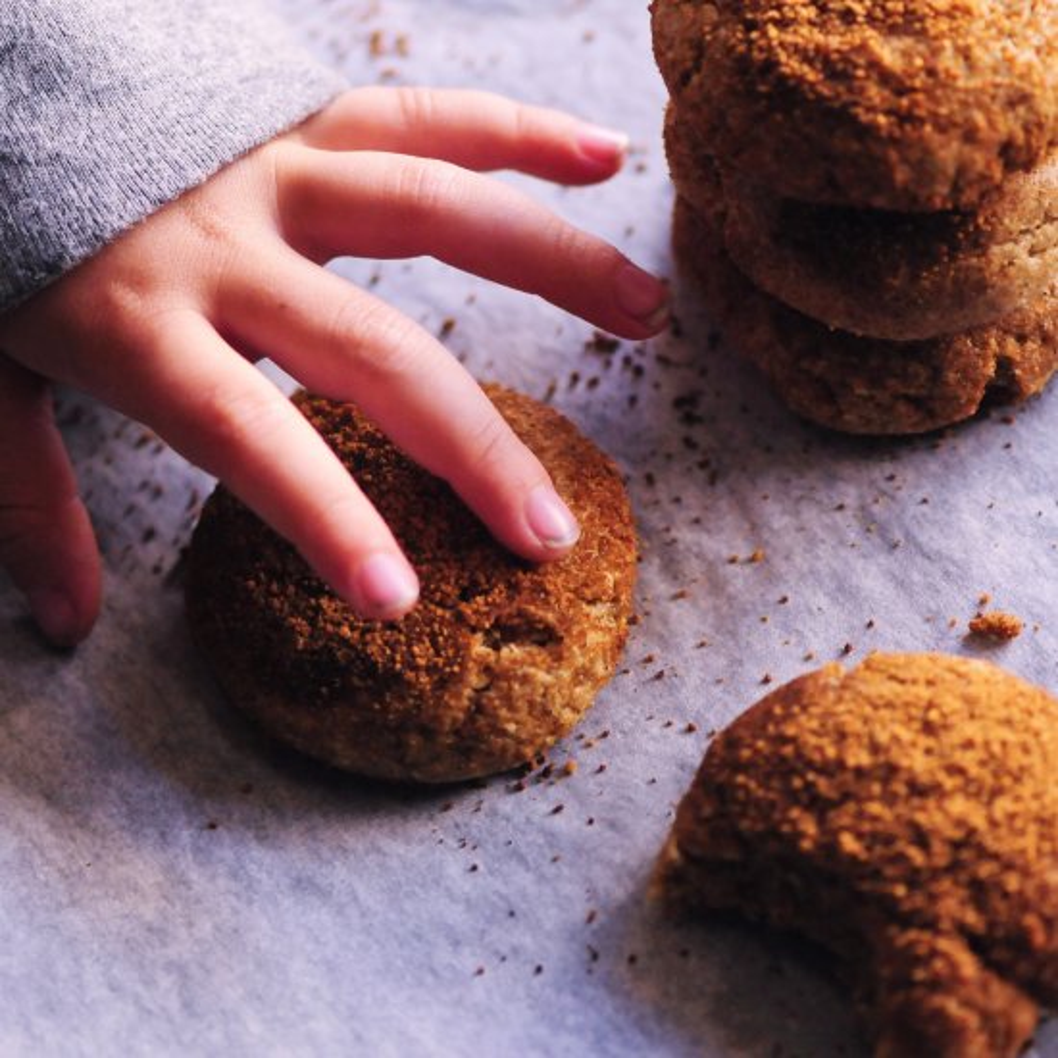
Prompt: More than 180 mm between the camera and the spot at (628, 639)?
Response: yep

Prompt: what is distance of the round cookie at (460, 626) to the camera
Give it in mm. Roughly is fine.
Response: approximately 303 mm

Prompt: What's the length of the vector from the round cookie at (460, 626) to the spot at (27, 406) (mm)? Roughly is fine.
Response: approximately 78 mm

